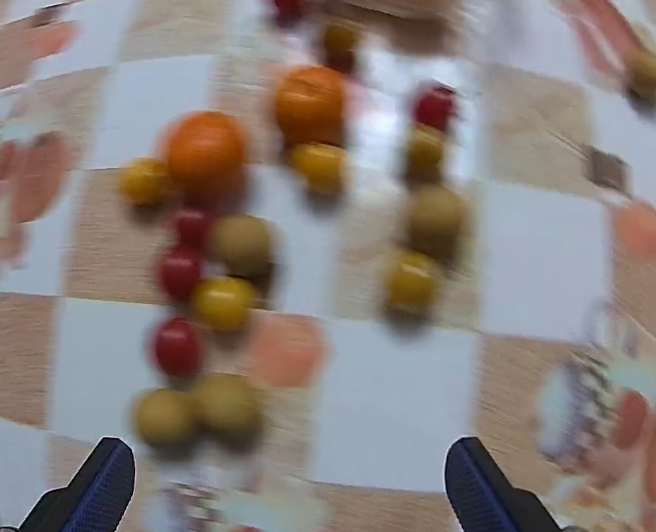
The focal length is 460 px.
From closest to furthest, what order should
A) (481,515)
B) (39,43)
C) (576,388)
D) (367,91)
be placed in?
(481,515) → (576,388) → (367,91) → (39,43)

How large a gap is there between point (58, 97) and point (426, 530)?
0.294m

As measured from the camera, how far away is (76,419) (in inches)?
7.24

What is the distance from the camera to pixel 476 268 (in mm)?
190

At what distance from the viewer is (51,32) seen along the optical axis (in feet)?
0.784

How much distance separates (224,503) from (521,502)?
140 mm

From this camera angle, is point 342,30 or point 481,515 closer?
point 481,515

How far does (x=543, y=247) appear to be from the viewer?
191mm

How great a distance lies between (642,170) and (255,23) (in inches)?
8.53

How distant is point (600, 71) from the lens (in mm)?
211

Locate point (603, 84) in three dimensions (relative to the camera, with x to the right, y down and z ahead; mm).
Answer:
(152, -104, 209)

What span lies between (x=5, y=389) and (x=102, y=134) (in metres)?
0.143

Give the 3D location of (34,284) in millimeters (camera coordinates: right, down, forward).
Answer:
(-148, 5, 200)

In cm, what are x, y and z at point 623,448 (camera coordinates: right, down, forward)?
(13.7, 7.7, 16.8)

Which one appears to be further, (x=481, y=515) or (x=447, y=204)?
(x=447, y=204)

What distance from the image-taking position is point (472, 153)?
0.202m

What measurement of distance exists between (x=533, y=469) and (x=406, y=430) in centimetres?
6.0

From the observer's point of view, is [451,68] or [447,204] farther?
[451,68]

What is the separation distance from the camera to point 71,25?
238 mm

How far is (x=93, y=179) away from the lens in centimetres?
21.0

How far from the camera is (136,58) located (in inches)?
8.90

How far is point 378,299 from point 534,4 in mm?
203

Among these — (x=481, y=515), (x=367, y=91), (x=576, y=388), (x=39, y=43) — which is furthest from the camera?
(x=39, y=43)
